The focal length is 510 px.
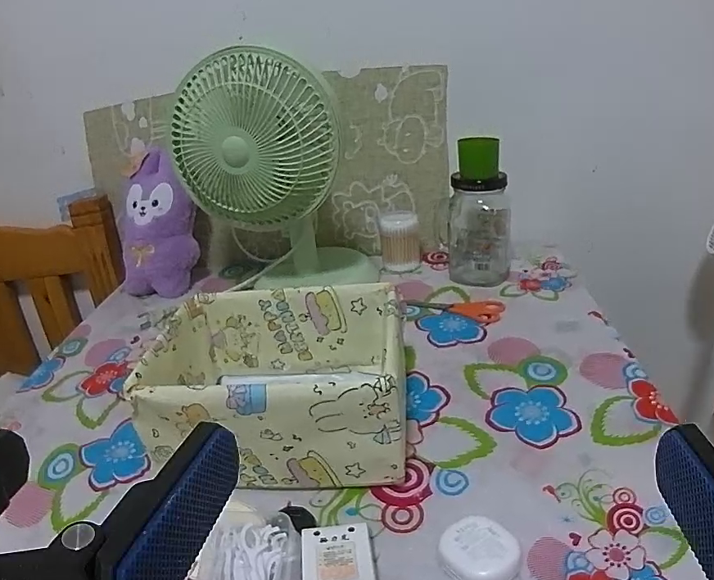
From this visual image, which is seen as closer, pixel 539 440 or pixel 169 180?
pixel 539 440

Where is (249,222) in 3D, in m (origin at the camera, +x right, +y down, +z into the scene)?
(-0.130, -0.080, 0.594)

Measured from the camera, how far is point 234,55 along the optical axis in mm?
489

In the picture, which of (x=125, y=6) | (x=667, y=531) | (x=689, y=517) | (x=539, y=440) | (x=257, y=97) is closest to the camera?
(x=689, y=517)

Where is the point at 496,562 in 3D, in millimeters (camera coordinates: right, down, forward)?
(76, 161, 258)

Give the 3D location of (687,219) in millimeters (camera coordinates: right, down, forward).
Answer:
(553, -120, 716)

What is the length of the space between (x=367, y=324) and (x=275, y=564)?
0.233 metres

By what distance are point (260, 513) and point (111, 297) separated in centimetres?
54.5

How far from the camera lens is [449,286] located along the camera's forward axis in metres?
0.650

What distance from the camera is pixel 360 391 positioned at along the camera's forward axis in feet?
1.022

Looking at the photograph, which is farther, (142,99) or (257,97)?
(142,99)

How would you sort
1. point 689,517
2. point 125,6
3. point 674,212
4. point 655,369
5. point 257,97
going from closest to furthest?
point 689,517 < point 257,97 < point 125,6 < point 674,212 < point 655,369

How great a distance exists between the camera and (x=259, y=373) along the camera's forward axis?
1.582 ft

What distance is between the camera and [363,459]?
335 mm

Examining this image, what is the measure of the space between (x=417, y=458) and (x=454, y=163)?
1.573 ft

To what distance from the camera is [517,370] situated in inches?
18.19

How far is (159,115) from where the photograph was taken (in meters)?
0.723

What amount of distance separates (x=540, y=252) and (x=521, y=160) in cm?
14.4

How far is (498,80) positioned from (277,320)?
473 mm

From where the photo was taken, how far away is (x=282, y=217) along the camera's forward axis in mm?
578

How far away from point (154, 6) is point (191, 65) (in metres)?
0.123

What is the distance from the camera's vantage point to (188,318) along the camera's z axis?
444 millimetres

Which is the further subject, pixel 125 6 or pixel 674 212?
pixel 674 212
